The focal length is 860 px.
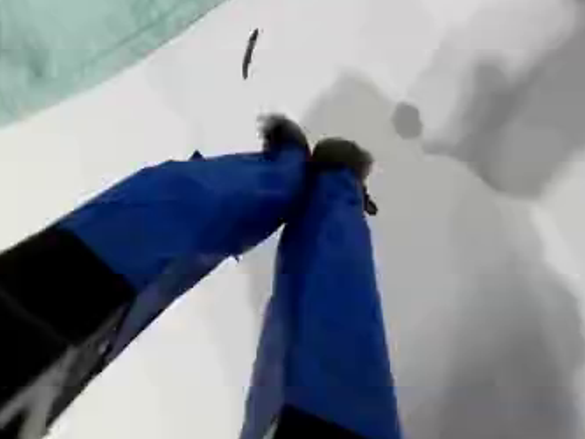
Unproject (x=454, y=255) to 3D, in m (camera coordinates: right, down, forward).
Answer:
(0.034, 0.008, 0.183)

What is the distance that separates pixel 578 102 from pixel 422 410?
7.5 cm

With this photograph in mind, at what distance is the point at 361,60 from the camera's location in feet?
0.62

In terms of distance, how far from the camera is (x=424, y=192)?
0.18 m

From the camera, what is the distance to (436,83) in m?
0.18

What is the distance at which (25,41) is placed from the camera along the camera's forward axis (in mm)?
242

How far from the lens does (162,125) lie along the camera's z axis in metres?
0.22

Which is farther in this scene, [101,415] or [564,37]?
[101,415]

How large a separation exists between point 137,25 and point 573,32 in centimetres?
10.9

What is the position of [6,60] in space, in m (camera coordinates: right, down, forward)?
(-0.082, -0.045, 0.247)

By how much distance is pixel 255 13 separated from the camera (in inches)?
7.89

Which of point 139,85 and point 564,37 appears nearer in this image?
point 564,37

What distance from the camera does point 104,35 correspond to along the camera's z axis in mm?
226

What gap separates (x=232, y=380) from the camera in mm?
221

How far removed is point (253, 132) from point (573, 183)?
0.08m

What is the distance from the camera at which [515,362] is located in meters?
0.18

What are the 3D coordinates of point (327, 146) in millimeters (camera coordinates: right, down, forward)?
(8, -16, 193)

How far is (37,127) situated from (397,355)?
0.404 feet

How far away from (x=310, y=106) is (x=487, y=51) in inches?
1.69
